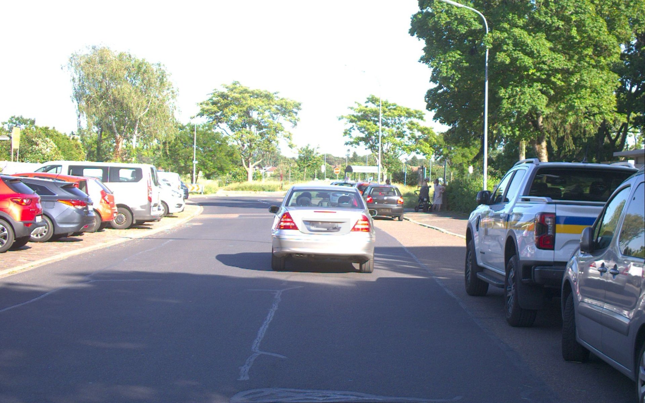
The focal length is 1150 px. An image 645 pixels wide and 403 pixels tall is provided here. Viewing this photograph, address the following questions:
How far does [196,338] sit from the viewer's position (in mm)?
11184

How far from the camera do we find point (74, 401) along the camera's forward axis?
7.99m

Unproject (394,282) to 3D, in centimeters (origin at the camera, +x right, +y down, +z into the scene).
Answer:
(114, 130, 1767)

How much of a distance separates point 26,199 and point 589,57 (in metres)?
30.7

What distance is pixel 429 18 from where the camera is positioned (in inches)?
1944

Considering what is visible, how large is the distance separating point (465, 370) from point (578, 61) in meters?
44.4

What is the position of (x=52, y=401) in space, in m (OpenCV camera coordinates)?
(-1.88, 1.42, 8.07)

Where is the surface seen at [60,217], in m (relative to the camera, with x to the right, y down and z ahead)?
(-5.82, 0.45, 25.80)

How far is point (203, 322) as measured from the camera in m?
12.5

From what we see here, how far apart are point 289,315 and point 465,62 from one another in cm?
3618

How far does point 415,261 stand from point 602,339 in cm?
1366

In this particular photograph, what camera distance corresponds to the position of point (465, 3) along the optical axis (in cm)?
4775

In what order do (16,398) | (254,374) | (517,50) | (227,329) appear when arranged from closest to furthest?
(16,398), (254,374), (227,329), (517,50)

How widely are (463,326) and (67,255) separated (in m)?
11.4

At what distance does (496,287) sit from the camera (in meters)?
15.6

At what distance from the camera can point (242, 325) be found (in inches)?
478

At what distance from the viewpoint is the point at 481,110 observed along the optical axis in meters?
51.7

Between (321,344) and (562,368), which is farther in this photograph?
(321,344)

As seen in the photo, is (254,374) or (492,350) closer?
(254,374)

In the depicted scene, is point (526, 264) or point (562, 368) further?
point (526, 264)

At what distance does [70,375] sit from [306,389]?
189cm

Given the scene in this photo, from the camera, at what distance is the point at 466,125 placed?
58.6 metres

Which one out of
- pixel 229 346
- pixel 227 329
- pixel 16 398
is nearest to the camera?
pixel 16 398
